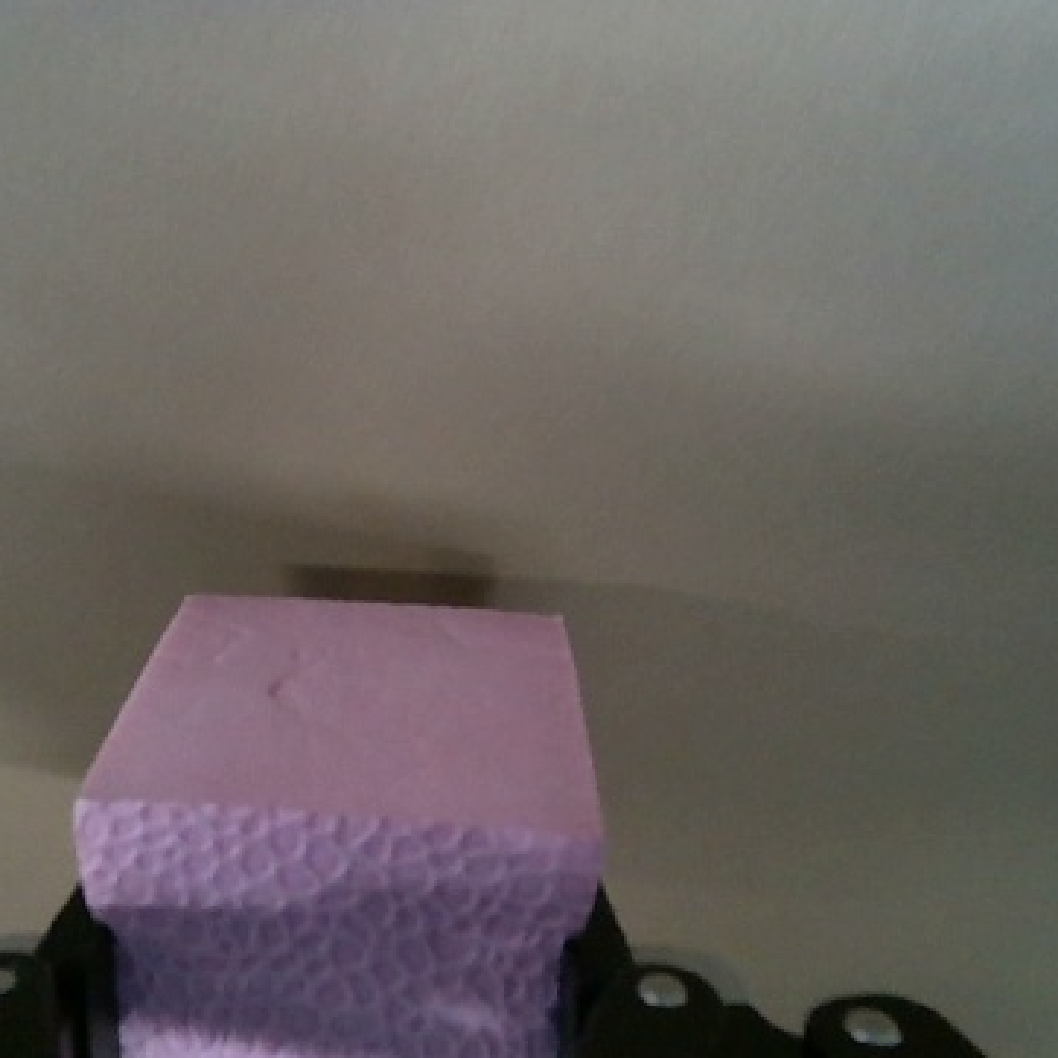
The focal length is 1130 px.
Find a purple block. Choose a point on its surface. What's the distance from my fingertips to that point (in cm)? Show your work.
Where the fingertips would meet: at (349, 920), depth: about 16.4 cm
Purple block: at (342, 843), depth: about 12.8 cm
Ahead = object depth - fingertip depth = 12.8 - 16.4 = -3.6 cm
Right of the fingertips: about 0.2 cm
Down from the fingertips: about -2.3 cm
Total distance = sqrt(ahead^2 + right^2 + down^2) = sqrt((-3.6)^2 + 0.2^2 + (-2.3)^2) = 4.3 cm
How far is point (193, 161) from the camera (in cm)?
17.1
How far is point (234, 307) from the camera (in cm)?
18.1
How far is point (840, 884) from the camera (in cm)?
23.0
